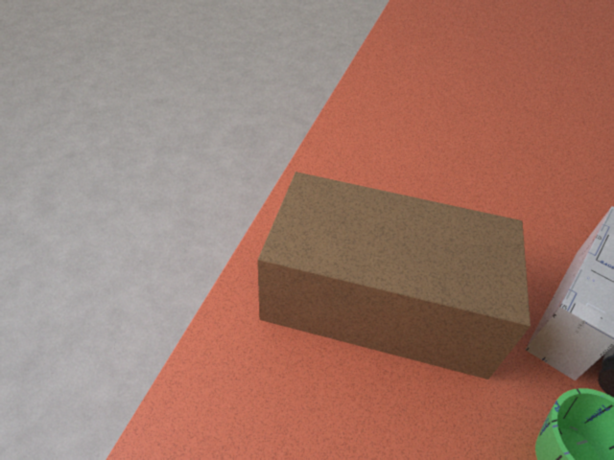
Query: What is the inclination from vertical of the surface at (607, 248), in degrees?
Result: 90
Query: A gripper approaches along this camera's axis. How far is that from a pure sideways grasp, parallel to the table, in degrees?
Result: 48
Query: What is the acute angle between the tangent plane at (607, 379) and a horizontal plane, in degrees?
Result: 90
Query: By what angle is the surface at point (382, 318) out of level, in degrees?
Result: 90
